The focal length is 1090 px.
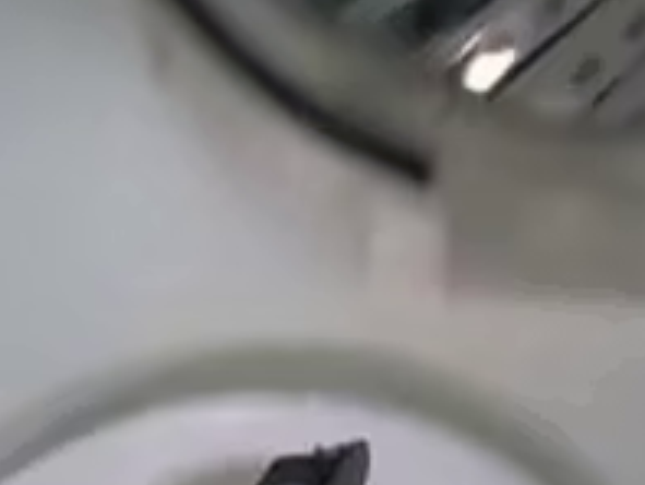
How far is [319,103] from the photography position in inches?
12.34

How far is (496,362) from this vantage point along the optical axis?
1.462 feet

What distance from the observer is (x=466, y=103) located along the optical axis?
0.865ft

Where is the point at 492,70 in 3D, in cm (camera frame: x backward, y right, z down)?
(-31.7, 5.1, -5.1)

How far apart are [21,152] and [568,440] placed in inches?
9.74

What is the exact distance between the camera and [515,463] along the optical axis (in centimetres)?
41.2

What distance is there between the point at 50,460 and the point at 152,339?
0.06 meters

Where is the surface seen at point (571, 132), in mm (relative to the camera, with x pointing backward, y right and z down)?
(-258, 61, -27)

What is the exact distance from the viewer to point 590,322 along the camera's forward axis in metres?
0.45

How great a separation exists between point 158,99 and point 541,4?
0.20 m

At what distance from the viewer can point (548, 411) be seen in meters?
0.44

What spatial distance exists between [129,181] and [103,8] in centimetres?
7.9

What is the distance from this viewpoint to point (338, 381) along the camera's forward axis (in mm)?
439

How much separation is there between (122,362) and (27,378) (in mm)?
34

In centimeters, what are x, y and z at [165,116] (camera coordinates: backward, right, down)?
(-46.6, -6.2, -5.2)

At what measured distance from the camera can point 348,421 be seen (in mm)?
409

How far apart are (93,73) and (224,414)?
15.8 centimetres

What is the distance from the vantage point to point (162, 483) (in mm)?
401
